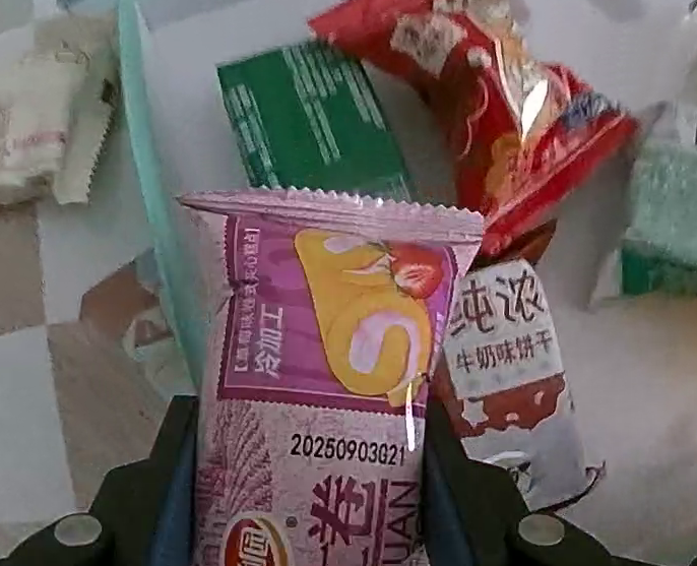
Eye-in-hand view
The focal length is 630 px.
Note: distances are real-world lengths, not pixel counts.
the spot at pixel x=430, y=116–the spot at pixel x=487, y=451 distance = 10cm
the spot at pixel x=487, y=451 camera distance = 15cm
farthest of the spot at pixel x=368, y=318 and the spot at pixel x=594, y=385 = the spot at pixel x=594, y=385
closer to viewer the spot at pixel x=374, y=58 vs the spot at pixel x=423, y=246 = the spot at pixel x=423, y=246
the spot at pixel x=431, y=201 range from camera = 18cm
